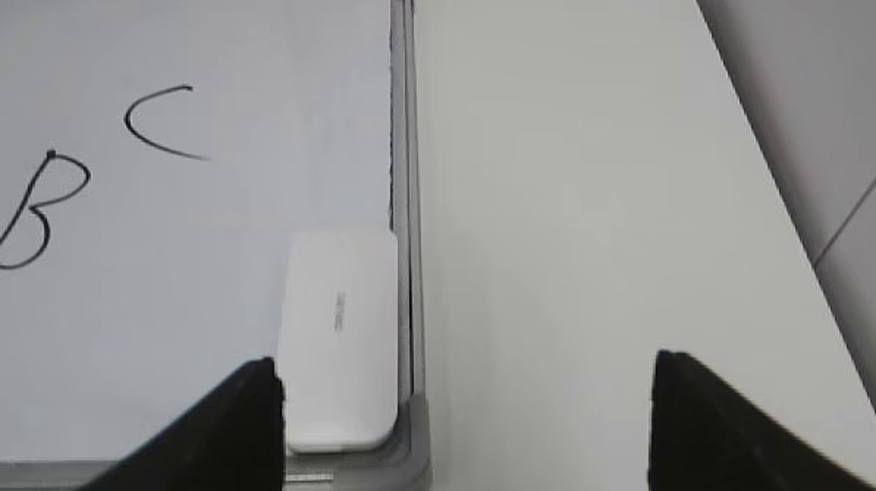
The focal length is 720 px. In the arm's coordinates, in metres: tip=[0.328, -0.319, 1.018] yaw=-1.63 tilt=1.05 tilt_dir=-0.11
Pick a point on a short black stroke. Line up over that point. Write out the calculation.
Short black stroke: at (53, 156)
Going straight down, the gripper lands: below the image
Offset right in the image ≈ -0.233 m
Offset up in the image ≈ 0.274 m
Image right, in the arm's axes = (cos(yaw), sin(yaw)) = (cos(-1.63), sin(-1.63)) = (-0.059, -0.998)
Image up, in the arm's axes = (-sin(yaw), cos(yaw)) = (0.998, -0.059)
Move = offset right × image right + offset up × image up = -0.233 × (-0.059, -0.998) + 0.274 × (0.998, -0.059) = (0.287, 0.216) m
Target = tip + move = (0.328, -0.319) + (0.287, 0.216) = (0.615, -0.103) m
Distance to move = √(0.287² + 0.216²) = 0.359 m
Lined up before the move (within 0.02 m)? 0.359 ≥ 0.02, so no
